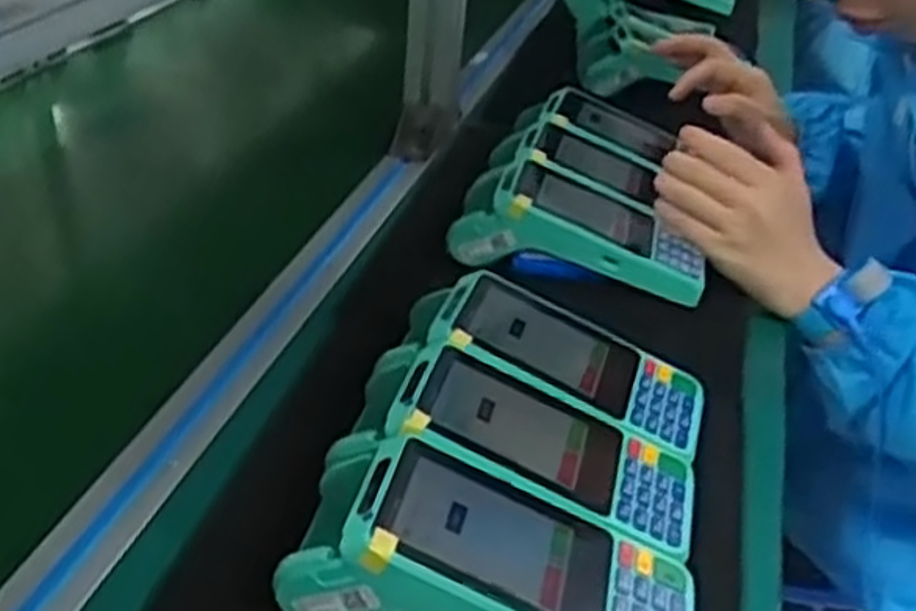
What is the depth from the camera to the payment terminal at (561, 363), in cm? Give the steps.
Opposite edges: (417, 301), (700, 419)
Real size across the line of sight: about 17.2 cm
Apparent size = sqrt((700 - 417)^2 + (419 - 301)^2) = 307 px
Focal length: about 1020 px
Distance = focal length * real size / apparent size = 1020 * 17.2 / 307 = 57.1 cm
